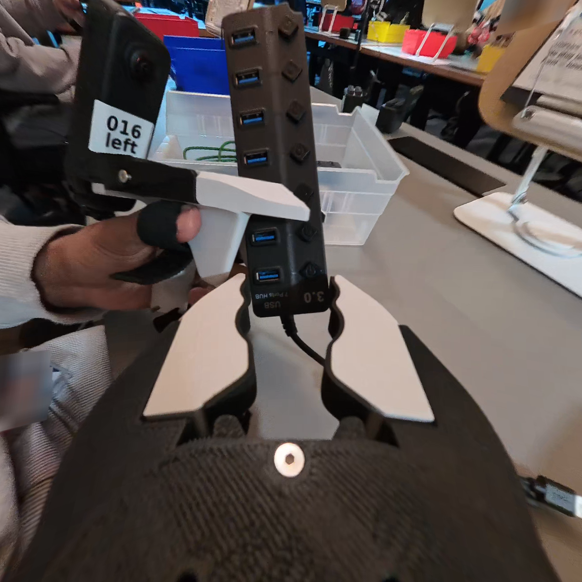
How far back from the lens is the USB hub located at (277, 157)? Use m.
Roughly 0.13 metres from the viewpoint.
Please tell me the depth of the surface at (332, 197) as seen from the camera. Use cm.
Roughly 26 centimetres.
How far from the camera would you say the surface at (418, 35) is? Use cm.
The depth is 161 centimetres.
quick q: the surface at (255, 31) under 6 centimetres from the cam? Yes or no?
No
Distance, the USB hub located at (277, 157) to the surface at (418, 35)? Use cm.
About 235 centimetres.
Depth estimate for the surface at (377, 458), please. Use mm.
The depth is 51 millimetres.
